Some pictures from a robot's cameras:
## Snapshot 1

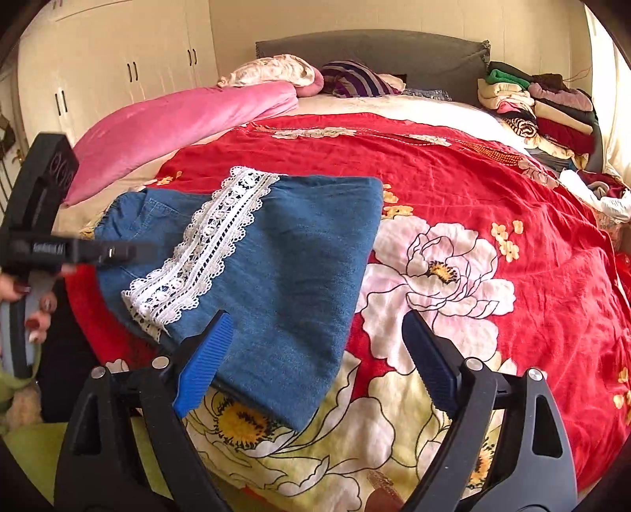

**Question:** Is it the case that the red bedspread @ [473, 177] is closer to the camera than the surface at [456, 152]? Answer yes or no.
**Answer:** yes

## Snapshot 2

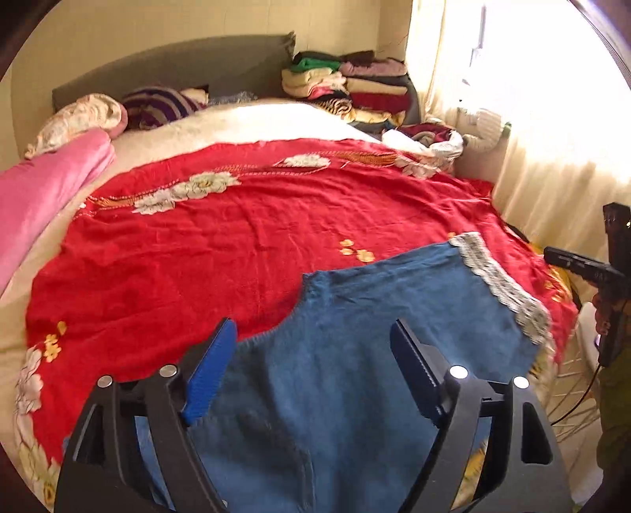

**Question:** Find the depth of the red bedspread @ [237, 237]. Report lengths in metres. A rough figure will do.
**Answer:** 0.30 meters

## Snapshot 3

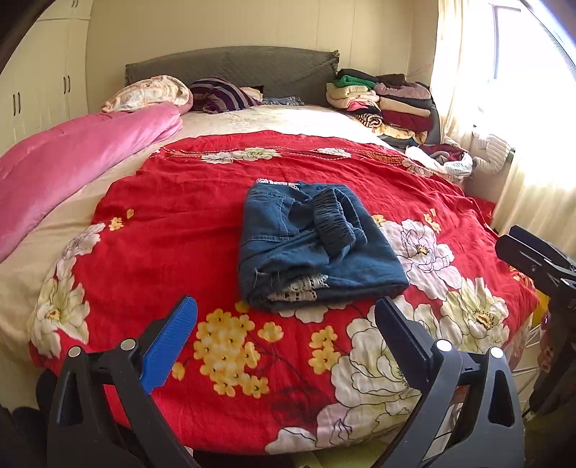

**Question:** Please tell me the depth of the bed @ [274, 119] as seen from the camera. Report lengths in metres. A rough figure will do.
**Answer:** 1.04 meters

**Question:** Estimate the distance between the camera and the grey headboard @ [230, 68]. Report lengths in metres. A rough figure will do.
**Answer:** 1.52 meters

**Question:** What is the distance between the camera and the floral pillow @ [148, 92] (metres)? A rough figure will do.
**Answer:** 0.82 meters

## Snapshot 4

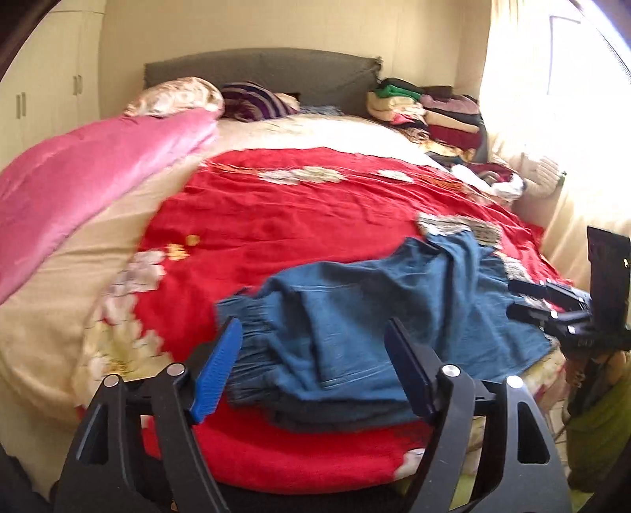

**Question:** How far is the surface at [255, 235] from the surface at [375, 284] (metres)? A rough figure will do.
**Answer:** 0.19 meters

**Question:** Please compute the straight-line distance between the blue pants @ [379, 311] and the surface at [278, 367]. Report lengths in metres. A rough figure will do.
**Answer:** 0.12 meters

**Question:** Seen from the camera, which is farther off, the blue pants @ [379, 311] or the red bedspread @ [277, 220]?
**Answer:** the red bedspread

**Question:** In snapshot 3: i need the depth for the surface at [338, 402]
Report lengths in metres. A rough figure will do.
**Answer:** 0.15 meters

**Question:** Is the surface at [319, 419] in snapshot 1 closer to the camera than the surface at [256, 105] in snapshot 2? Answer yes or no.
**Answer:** yes

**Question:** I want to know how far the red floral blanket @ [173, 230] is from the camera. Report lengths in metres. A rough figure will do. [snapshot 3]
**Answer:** 0.29 meters

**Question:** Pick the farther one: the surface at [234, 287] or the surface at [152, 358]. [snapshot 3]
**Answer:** the surface at [234, 287]

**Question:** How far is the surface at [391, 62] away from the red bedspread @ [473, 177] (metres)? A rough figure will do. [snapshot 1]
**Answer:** 1.82 meters

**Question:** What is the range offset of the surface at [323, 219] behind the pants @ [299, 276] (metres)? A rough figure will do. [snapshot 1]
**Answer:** 0.03 meters

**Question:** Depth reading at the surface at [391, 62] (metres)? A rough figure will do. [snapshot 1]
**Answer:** 1.43 meters

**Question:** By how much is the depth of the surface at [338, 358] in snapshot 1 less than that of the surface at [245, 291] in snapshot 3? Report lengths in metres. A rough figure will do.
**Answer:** 0.06 meters

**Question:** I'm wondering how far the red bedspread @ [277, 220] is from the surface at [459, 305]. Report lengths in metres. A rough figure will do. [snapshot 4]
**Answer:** 0.29 meters

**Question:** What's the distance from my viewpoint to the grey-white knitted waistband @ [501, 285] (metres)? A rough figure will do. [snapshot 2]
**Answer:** 0.26 meters

